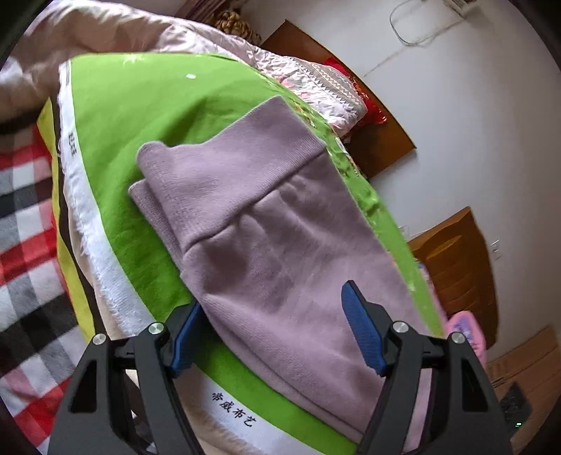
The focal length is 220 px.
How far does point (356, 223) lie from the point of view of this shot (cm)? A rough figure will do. 19 centimeters
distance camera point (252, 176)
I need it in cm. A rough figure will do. 13 centimeters
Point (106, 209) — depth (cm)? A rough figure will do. 9 centimeters
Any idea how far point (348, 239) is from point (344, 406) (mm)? 136 millimeters
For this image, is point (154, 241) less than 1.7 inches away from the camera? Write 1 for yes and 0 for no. 0
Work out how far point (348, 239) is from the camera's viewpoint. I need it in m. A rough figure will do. 0.18 meters
